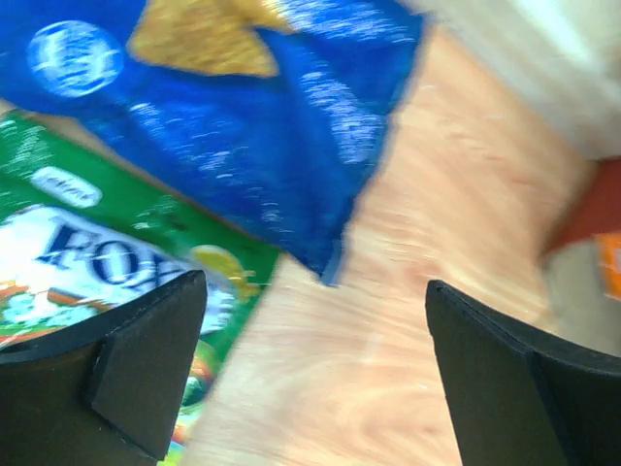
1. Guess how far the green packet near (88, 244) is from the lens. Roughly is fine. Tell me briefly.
It's 0.16 m away.
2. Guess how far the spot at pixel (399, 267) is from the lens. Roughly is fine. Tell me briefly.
It's 0.26 m away.
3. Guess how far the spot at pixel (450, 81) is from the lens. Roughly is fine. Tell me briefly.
It's 0.28 m away.
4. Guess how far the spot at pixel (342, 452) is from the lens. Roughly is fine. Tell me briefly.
It's 0.24 m away.
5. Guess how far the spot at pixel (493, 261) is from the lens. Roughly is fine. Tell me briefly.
It's 0.29 m away.
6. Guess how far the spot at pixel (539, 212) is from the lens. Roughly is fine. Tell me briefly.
It's 0.32 m away.
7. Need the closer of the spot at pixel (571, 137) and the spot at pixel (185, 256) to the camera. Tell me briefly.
That would be the spot at pixel (185, 256).
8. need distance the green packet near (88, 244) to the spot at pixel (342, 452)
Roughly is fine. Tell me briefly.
Roughly 0.19 m.
